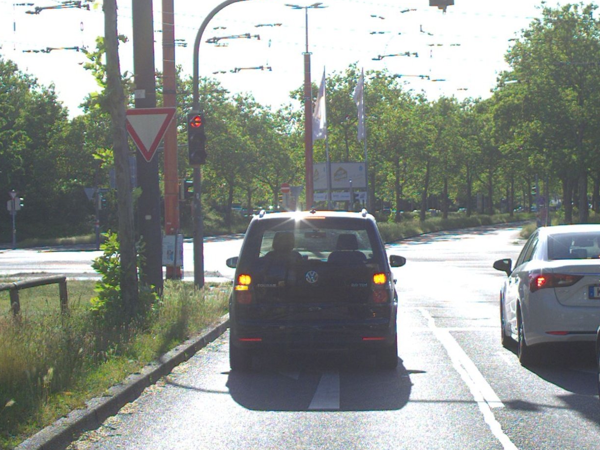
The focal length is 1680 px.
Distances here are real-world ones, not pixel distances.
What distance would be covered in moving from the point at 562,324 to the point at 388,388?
7.80 ft

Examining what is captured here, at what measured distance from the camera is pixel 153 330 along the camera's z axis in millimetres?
17942

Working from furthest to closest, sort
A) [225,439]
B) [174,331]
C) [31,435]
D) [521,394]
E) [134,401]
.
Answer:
[174,331], [521,394], [134,401], [225,439], [31,435]

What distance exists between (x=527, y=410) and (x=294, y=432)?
2229 millimetres

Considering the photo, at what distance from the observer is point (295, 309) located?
16.7 meters

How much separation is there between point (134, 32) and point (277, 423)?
9420 millimetres

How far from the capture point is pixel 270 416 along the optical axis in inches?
517

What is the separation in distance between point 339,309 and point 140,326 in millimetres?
4378

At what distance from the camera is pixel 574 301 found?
16772mm

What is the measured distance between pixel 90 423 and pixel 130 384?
270cm

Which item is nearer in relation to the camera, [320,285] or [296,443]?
[296,443]

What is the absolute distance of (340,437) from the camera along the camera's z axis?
11834 mm

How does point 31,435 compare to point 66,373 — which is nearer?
point 31,435

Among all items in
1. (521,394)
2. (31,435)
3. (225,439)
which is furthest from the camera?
(521,394)

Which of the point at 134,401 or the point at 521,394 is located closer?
the point at 134,401

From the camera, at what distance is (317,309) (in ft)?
54.5

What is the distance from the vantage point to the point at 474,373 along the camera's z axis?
16721mm

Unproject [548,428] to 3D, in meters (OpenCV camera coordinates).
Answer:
(1.82, 1.48, 12.28)

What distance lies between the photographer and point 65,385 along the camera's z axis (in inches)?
524

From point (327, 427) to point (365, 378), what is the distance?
3.85 metres

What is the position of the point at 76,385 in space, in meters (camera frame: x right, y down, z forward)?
(-1.79, 1.28, 13.54)

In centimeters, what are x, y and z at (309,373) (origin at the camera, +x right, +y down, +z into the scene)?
(10, 148, 1692)

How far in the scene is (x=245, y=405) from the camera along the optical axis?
14.0 m
